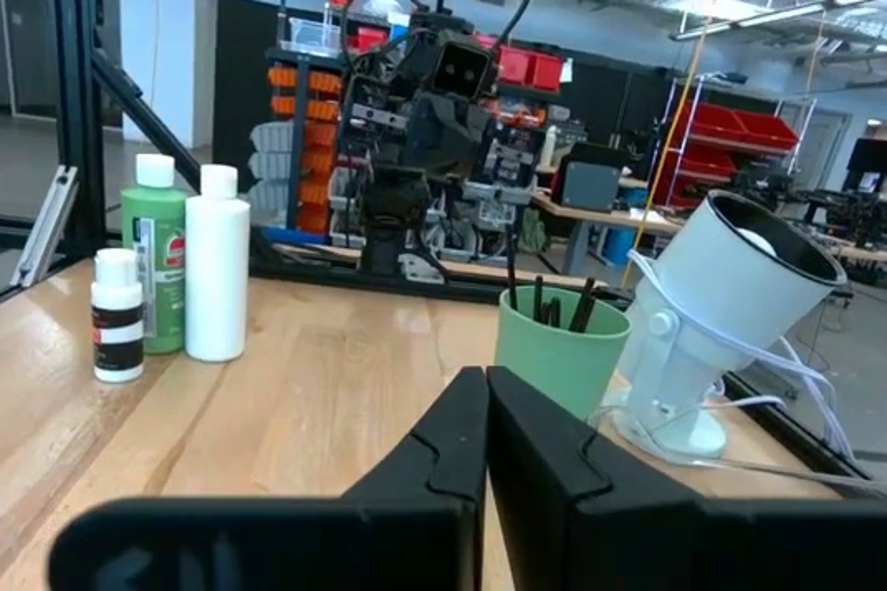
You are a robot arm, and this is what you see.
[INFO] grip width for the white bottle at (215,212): 5 cm.
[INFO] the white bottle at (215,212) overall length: 16 cm.
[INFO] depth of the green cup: 32 cm.
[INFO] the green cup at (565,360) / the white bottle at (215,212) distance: 28 cm.
